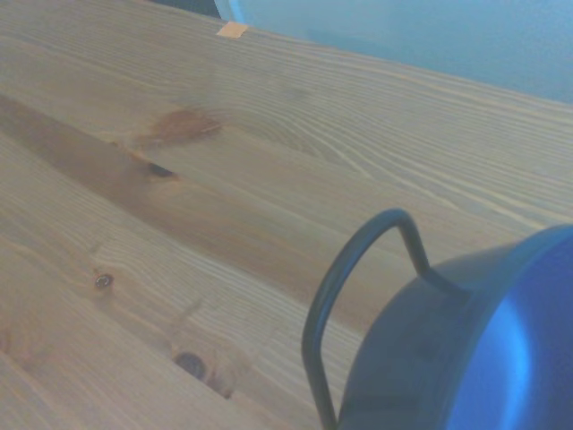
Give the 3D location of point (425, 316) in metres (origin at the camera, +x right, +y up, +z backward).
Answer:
(0.037, -0.026, -0.146)

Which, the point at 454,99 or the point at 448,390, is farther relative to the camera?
the point at 454,99

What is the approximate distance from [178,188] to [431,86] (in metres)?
0.164

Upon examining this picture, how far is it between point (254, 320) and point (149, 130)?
0.549 feet

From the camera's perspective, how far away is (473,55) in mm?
583

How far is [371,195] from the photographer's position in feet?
0.978

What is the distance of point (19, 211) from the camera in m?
0.362

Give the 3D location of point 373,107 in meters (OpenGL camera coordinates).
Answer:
(0.053, 0.067, -0.333)

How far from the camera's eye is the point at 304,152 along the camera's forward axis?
32.7 cm

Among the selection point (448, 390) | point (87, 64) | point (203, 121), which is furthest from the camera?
point (87, 64)

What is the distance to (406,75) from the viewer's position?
0.339m

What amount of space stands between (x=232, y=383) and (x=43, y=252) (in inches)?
6.10

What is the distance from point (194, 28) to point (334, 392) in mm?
301

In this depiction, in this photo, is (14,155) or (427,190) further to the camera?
(14,155)

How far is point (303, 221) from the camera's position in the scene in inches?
11.81

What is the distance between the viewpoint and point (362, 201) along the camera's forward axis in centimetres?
29.7

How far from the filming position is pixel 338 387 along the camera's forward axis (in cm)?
24.6
